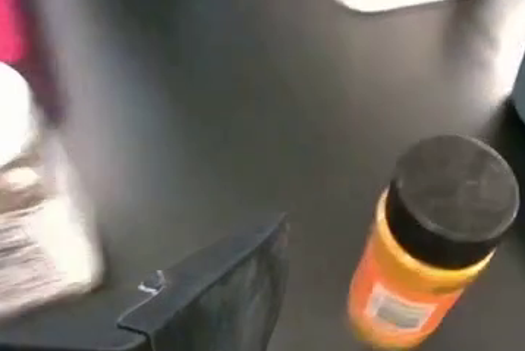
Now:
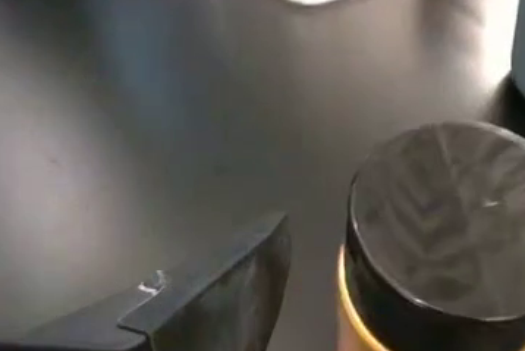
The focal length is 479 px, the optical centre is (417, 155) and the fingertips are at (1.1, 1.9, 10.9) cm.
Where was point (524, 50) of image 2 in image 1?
[523, 83]
